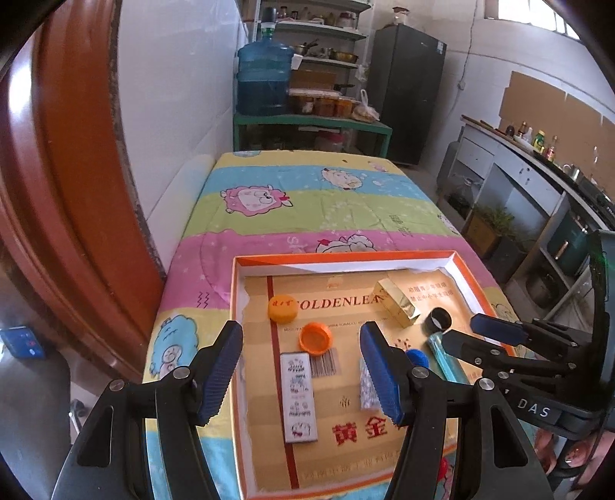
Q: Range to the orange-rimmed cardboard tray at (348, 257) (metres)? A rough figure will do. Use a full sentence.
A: Relative to the camera, the orange-rimmed cardboard tray at (348, 257) sits at a depth of 0.27 m.
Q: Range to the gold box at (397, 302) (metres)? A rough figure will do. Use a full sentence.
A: Relative to the camera, the gold box at (397, 302) sits at a depth of 0.24 m.
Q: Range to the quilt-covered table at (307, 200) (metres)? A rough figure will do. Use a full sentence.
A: Relative to the camera, the quilt-covered table at (307, 200) sits at a depth of 0.41 m.
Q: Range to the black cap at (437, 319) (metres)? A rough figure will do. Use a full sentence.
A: Relative to the camera, the black cap at (437, 319) sits at a depth of 0.23 m.
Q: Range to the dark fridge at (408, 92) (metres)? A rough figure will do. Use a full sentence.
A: Relative to the camera, the dark fridge at (408, 92) sits at a depth of 1.59 m.
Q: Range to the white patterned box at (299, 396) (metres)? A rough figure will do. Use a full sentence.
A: Relative to the camera, the white patterned box at (299, 396) sits at a depth of 0.17 m.
